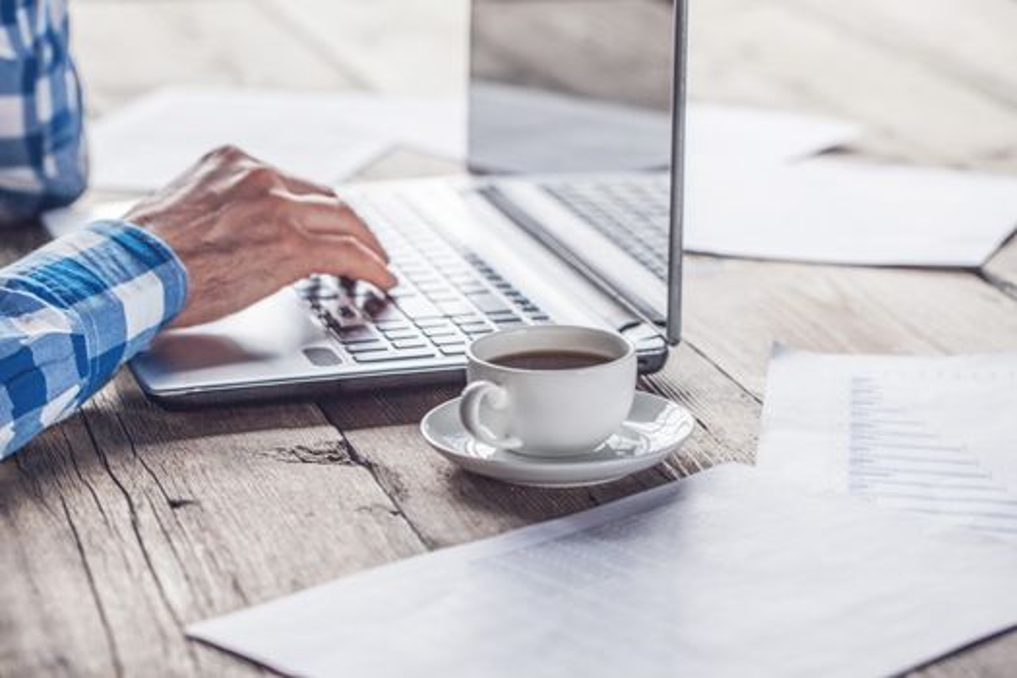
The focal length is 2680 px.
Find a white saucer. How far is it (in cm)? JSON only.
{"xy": [580, 469], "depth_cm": 139.9}
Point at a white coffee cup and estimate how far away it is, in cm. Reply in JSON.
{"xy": [547, 392], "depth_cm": 139.7}
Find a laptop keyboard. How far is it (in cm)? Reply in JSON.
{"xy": [419, 299], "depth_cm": 165.8}
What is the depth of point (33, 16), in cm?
187.6
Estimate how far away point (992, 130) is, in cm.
219.0
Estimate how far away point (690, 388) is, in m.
1.586
